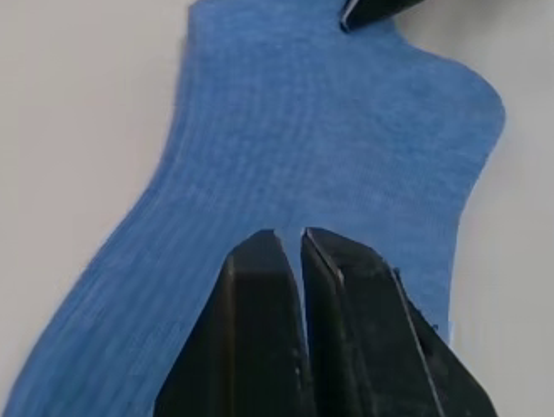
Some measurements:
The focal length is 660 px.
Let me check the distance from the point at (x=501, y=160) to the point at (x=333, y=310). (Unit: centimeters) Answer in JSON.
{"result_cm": 14.8}
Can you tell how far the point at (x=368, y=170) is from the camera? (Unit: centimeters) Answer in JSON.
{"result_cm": 18.6}
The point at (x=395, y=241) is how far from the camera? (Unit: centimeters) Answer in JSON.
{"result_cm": 17.3}
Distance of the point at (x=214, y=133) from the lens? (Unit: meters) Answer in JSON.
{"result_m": 0.190}
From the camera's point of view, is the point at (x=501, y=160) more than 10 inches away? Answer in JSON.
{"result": false}
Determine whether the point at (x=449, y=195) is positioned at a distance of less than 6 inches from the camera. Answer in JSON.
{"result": false}
